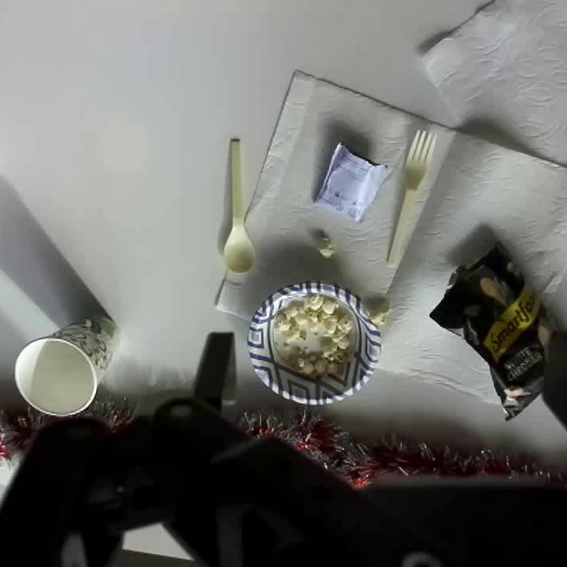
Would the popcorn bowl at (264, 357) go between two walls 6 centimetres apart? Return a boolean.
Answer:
false
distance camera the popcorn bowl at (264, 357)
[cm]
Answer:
66.5 centimetres
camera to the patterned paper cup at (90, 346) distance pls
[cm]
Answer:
62.1 centimetres
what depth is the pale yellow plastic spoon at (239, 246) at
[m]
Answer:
0.657 metres
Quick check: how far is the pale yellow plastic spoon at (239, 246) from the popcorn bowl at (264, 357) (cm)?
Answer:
13.2 centimetres
